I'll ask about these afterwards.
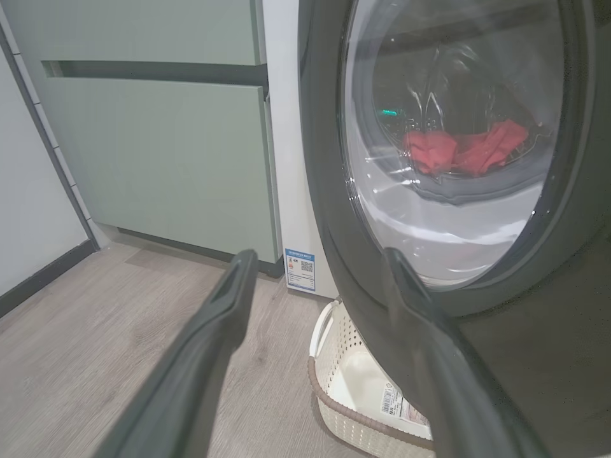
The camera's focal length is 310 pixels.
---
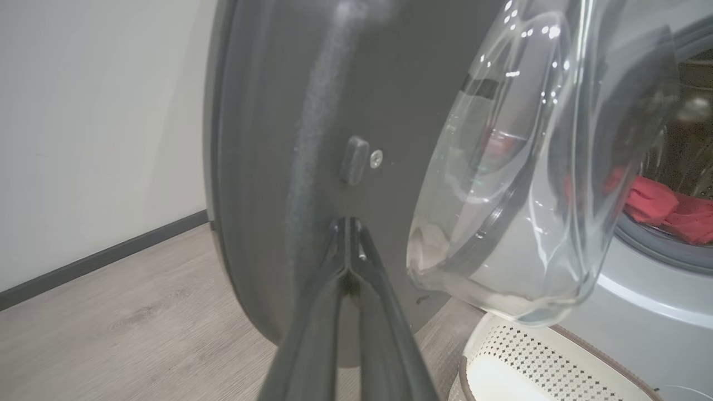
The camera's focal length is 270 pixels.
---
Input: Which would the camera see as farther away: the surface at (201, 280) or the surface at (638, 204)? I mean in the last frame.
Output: The surface at (201, 280).
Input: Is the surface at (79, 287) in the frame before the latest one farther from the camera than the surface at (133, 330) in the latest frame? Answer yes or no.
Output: Yes.
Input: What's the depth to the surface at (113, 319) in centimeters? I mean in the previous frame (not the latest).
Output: 77.2 cm.
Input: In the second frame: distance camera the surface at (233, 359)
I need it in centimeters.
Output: 55.5 cm.
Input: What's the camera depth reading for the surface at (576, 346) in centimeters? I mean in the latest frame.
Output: 47.7 cm.
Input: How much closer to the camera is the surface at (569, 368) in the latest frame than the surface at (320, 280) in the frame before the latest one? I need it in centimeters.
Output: 22.4 cm.
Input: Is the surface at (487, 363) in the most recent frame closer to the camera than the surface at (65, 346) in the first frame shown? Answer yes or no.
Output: Yes.
